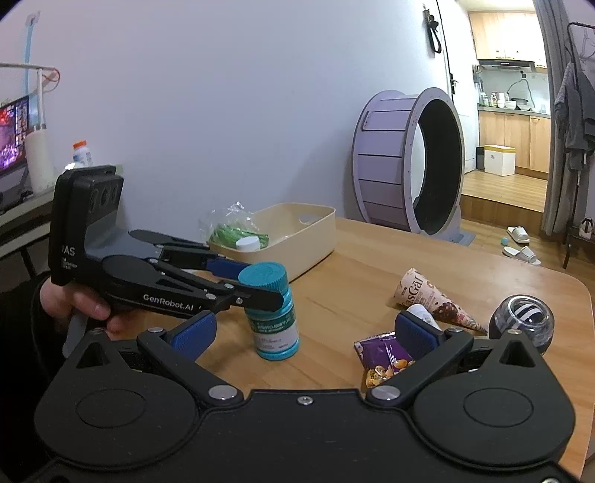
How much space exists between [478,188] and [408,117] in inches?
58.61

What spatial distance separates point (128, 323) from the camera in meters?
0.198

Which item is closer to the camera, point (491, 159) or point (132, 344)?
point (132, 344)

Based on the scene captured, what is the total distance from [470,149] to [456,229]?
1667 mm

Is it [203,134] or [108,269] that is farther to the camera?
[203,134]

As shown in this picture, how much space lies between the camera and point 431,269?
14.80 inches

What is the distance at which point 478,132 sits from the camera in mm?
2713

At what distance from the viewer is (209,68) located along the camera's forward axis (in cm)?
79.4

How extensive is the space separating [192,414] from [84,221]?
0.171 meters

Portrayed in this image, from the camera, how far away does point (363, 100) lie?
1317mm

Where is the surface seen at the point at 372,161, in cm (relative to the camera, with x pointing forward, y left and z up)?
(113.7, -29.0, 36.6)

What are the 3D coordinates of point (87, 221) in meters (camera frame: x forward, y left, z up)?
(0.150, 0.153, 0.018)

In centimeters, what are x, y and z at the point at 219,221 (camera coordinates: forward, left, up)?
(42.2, 13.5, 3.8)

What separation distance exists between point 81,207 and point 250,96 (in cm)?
96.2

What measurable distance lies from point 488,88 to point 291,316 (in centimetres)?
395.3

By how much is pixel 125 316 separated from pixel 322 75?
1268mm

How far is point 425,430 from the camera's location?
0.132ft

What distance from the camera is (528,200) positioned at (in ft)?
5.433

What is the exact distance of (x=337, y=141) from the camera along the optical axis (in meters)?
1.278

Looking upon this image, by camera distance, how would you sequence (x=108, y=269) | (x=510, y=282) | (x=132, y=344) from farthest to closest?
(x=510, y=282)
(x=108, y=269)
(x=132, y=344)

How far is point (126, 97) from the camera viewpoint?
2.125 feet

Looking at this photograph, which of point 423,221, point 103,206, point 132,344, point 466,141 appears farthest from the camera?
point 466,141

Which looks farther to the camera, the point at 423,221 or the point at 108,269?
the point at 423,221
